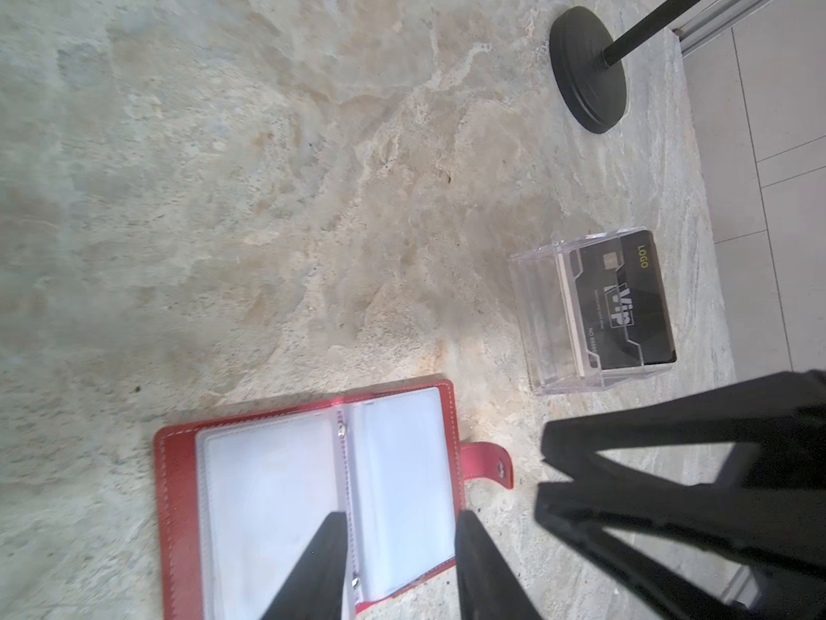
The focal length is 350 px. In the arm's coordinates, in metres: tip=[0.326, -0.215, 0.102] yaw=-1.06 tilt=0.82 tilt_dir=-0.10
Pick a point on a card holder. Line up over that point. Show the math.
Card holder: at (267, 482)
Spot straight below the gripper: (302, 468)
Gap right in the image ≈ -0.016 m
Gap up in the image ≈ -0.005 m
Image right, in the arm's axes = (cos(yaw), sin(yaw)) = (cos(-1.06), sin(-1.06)) = (0.489, -0.872)
Image up, in the arm's axes = (-sin(yaw), cos(yaw)) = (0.872, 0.489)
Move = gap right × image right + gap up × image up = -0.016 × (0.489, -0.872) + (-0.005) × (0.872, 0.489) = (-0.012, 0.012) m
Goal = tip + move = (0.326, -0.215) + (-0.012, 0.012) = (0.314, -0.203) m
Length of the move = √((-0.012)² + 0.012²) = 0.017 m
Lined up before moving (within 0.02 m)? 0.017 < 0.02, so yes
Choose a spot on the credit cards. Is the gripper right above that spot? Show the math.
Credit cards: at (620, 301)
Spot straight below the gripper: (302, 468)
Gap right in the image ≈ 0.219 m
Gap up in the image ≈ 0.095 m
Image right, in the arm's axes = (cos(yaw), sin(yaw)) = (cos(-1.06), sin(-1.06)) = (0.489, -0.872)
Image up, in the arm's axes = (-sin(yaw), cos(yaw)) = (0.872, 0.489)
Move = gap right × image right + gap up × image up = 0.219 × (0.489, -0.872) + 0.095 × (0.872, 0.489) = (0.190, -0.145) m
Goal = tip + move = (0.326, -0.215) + (0.190, -0.145) = (0.516, -0.360) m
Length of the move = √(0.190² + (-0.145)²) = 0.239 m
Lined up (within 0.02 m)? 0.239 ≥ 0.02, so no
